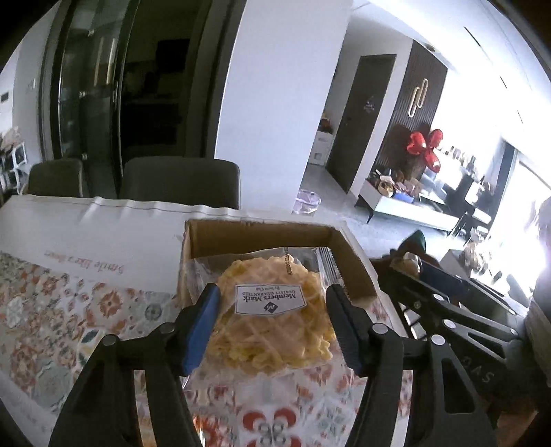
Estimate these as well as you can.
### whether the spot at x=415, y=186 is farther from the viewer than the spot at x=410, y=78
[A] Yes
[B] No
A

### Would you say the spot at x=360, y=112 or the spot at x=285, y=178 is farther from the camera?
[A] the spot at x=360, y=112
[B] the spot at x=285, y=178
A

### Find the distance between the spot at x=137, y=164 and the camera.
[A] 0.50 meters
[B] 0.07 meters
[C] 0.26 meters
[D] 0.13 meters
A

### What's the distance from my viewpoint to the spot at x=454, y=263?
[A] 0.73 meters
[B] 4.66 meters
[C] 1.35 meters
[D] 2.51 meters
C

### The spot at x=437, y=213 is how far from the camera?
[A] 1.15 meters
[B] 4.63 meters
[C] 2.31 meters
C

